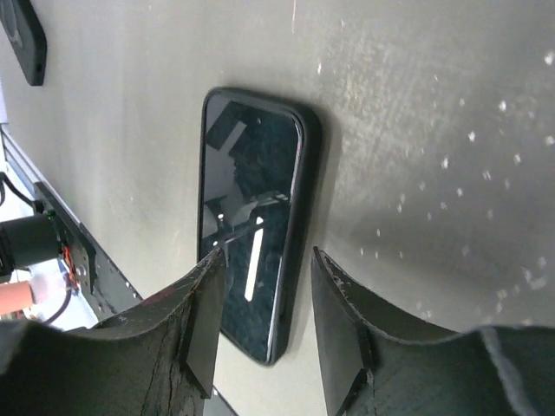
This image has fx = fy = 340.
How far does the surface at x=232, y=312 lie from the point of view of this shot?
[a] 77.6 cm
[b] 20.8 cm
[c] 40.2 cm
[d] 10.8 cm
[b]
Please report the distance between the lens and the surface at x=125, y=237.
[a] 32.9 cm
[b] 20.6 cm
[a]
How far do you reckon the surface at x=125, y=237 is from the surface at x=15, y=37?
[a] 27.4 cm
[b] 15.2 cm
[a]
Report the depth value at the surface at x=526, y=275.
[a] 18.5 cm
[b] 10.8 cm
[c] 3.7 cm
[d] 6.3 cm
[b]
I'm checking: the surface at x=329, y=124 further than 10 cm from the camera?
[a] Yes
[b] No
[a]
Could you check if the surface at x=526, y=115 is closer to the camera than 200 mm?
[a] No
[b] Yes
[b]
